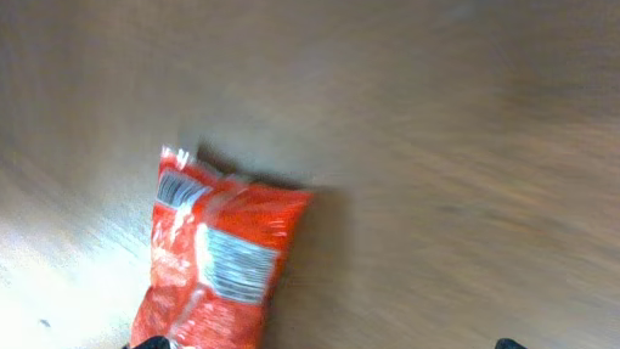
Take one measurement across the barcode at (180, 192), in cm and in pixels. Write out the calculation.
Physical span ≈ 2.0 cm
Endpoints: (173, 207), (188, 176)
Span in the image = √((188 - 173)² + (207 - 176)²) = 34 px
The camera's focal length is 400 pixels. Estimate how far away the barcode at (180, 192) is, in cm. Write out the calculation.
Distance = focal length × physical span / span in the image = 400 × 2.0 / 34 = 23.5 cm
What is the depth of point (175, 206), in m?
0.23
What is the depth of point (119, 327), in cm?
32.6
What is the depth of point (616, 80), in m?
0.14
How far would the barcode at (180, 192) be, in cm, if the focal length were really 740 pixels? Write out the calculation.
Distance = focal length × physical span / span in the image = 740 × 2.0 / 34 = 43.5 cm
